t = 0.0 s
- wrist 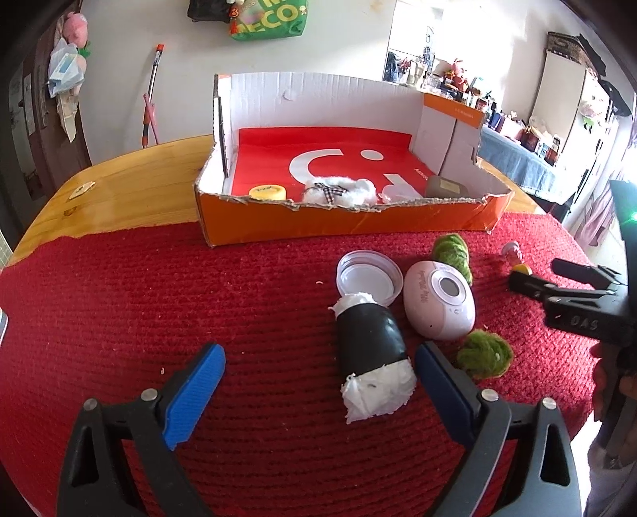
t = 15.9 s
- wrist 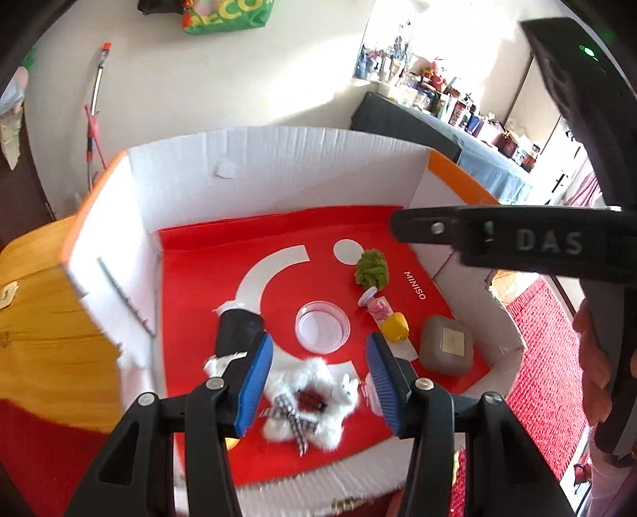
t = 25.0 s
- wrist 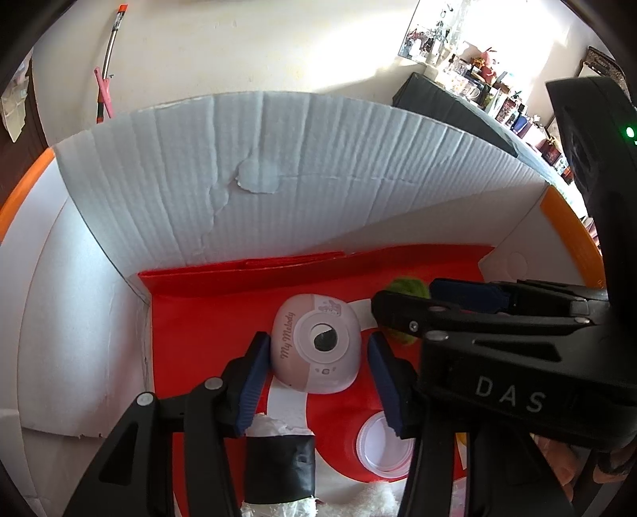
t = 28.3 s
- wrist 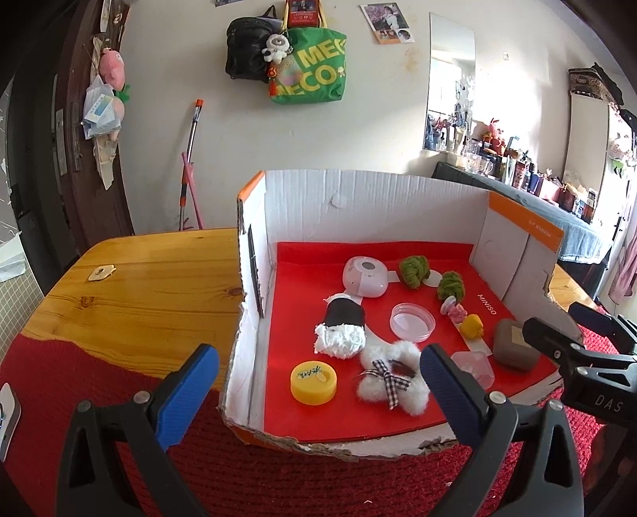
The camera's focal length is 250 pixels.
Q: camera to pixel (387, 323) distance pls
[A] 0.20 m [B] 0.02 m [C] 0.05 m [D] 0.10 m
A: [A]
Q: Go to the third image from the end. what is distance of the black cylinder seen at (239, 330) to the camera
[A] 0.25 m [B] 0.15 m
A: [B]
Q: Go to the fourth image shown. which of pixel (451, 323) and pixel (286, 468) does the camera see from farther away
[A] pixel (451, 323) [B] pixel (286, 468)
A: [A]
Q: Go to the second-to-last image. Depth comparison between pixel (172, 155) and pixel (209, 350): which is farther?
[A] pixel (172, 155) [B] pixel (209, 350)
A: [B]
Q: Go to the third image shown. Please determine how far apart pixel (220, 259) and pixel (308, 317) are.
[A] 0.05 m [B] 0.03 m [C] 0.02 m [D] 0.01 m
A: [A]
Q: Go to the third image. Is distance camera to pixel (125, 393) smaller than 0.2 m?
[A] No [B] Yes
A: [B]
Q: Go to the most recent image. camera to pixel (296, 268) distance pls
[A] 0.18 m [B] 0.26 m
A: [B]
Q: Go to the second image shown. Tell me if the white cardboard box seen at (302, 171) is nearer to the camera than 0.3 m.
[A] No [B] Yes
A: [B]
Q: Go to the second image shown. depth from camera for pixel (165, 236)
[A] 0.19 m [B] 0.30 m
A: [A]
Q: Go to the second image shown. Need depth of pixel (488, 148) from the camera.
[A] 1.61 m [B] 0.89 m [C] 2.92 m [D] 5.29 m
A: [B]
